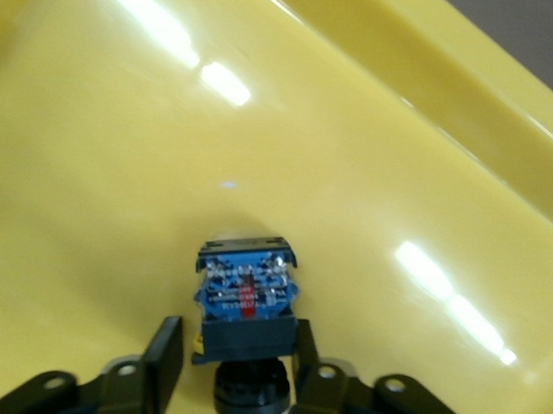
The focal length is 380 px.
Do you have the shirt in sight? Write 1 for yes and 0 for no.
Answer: 0
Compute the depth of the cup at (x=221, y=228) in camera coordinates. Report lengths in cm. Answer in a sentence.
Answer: I don't see the cup anywhere in the frame.
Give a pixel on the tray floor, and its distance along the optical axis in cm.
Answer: (x=94, y=159), 14.9 centimeters
